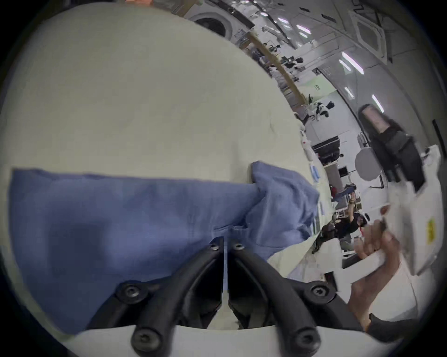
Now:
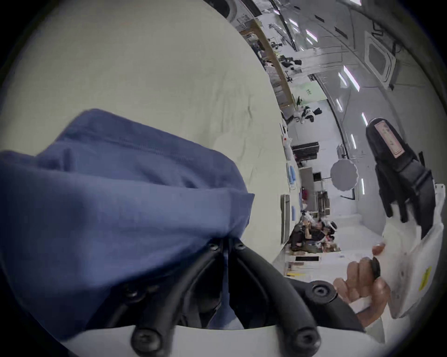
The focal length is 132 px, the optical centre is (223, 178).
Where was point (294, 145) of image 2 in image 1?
[315, 144]
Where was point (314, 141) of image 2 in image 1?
[334, 136]
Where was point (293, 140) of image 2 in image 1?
[313, 141]
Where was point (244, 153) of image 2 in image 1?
[275, 163]
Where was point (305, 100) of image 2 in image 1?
[315, 97]
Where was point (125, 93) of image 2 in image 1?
[210, 137]
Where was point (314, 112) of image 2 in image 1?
[327, 107]
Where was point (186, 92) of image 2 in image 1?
[236, 129]
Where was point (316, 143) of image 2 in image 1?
[336, 137]
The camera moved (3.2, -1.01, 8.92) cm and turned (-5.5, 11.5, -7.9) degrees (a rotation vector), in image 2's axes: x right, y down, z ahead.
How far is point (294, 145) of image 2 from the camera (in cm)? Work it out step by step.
Match in image 1: (315, 144)
Lens distortion: too large to triangulate
Depth: about 437.0 cm
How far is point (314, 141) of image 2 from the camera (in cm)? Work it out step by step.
Match in image 1: (334, 136)
Lens distortion: too large to triangulate
Depth: about 418.1 cm
